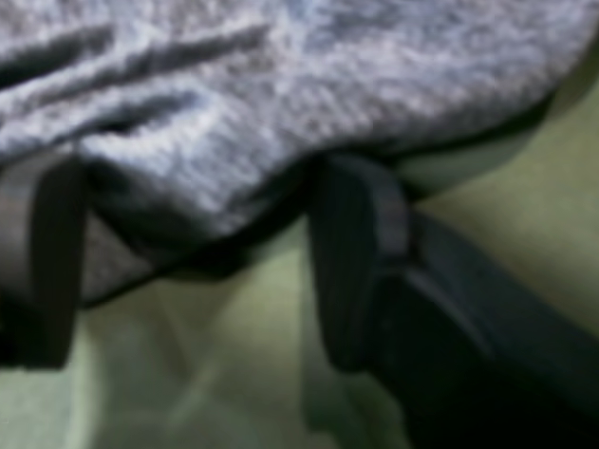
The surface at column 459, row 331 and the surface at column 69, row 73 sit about 0.09 m from each other.
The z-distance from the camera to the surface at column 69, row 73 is 0.10 m.
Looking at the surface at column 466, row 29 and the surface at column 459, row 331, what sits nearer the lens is the surface at column 459, row 331.
